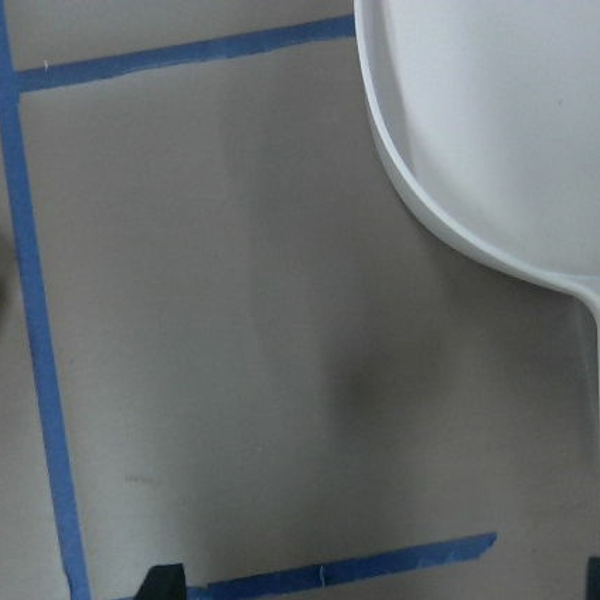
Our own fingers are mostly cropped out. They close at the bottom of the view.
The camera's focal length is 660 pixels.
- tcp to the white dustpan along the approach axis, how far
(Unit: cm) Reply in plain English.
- That'd be 15.0 cm.
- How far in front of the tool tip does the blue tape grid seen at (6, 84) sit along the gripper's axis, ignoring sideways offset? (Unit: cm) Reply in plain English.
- Around 15.1 cm forward.
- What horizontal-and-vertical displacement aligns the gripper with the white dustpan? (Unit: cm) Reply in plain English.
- About 10.1 cm to the right and 13.0 cm up.
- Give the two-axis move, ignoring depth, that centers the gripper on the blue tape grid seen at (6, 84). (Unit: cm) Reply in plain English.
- I'd say 15.9 cm to the left and 15.7 cm up.
